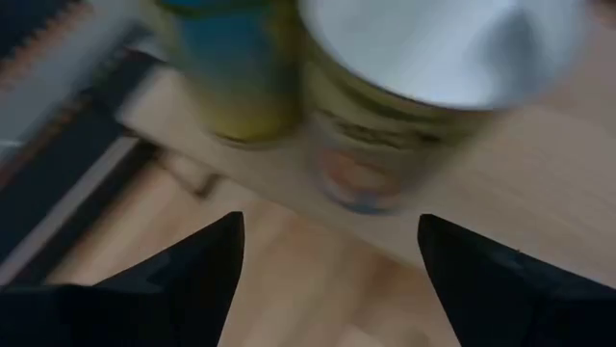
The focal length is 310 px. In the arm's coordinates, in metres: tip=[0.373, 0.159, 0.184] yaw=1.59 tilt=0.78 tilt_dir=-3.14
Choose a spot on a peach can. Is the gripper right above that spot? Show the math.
Peach can: at (404, 96)
Where the gripper would land: (320, 285)
Error right in the picture ≈ 0.011 m
Error up in the picture ≈ 0.018 m
Picture right, in the arm's axes = (cos(yaw), sin(yaw)) = (cos(1.59), sin(1.59)) = (-0.019, 1.000)
Picture up, in the arm's axes = (-sin(yaw), cos(yaw)) = (-1.000, -0.019)
Move = error right × picture right + error up × picture up = 0.011 × (-0.019, 1.000) + 0.018 × (-1.000, -0.019) = (-0.018, 0.011) m
Target = tip + move = (0.373, 0.159) + (-0.018, 0.011) = (0.355, 0.170) m
Distance to move = √((-0.018)² + 0.011²) = 0.021 m
Lined up (within 0.02 m)? 0.021 ≥ 0.02, so no
